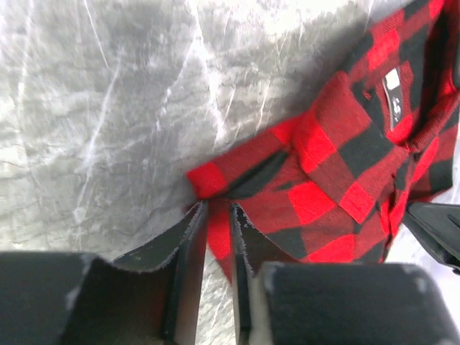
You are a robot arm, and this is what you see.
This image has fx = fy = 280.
Would you say the red-and-black flannel shirt @ (325, 182) is less than 100 mm from the gripper's fingertips?
[1] No
[2] Yes

[2] Yes

